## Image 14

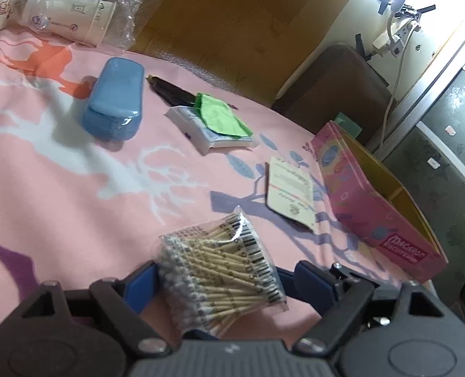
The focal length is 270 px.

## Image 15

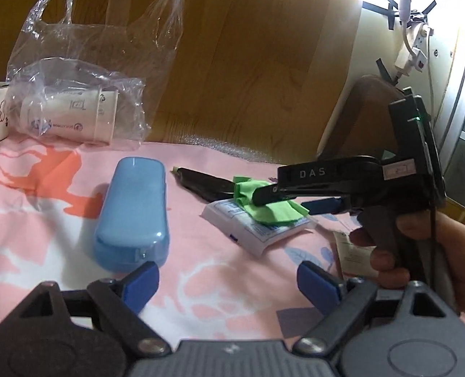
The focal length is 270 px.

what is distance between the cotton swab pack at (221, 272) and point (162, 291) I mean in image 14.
About 3.6 cm.
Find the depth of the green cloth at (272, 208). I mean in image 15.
About 27.5 cm.
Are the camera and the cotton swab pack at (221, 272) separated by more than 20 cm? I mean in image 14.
No.
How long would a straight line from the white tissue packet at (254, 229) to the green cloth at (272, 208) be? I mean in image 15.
About 4.2 cm.
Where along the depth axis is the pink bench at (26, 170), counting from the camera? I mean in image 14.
About 14.4 cm.
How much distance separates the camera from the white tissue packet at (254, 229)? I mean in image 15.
About 24.3 cm.
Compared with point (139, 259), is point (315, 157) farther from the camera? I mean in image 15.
Yes.
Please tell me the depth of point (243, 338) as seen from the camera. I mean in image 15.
About 14.9 cm.
